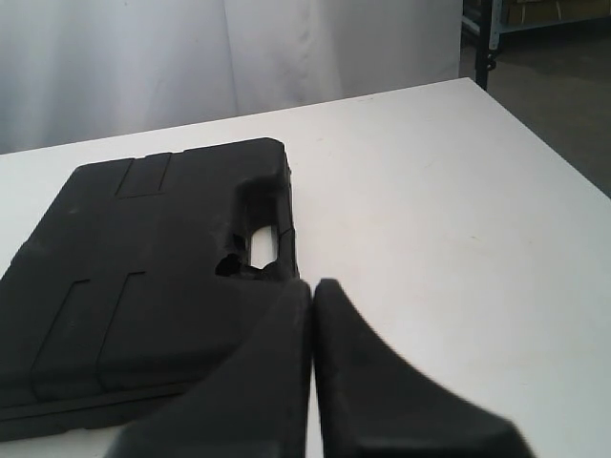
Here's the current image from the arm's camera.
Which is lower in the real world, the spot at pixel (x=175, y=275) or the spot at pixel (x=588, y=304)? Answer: the spot at pixel (x=588, y=304)
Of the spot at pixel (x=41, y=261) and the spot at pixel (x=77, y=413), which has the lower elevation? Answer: the spot at pixel (x=77, y=413)
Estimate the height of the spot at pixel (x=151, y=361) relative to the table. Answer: 57 mm
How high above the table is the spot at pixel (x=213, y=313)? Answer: 59 mm
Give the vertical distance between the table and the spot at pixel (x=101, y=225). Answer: 55 mm
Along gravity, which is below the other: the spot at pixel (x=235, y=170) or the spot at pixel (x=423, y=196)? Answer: the spot at pixel (x=423, y=196)
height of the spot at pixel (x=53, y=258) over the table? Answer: 55 mm
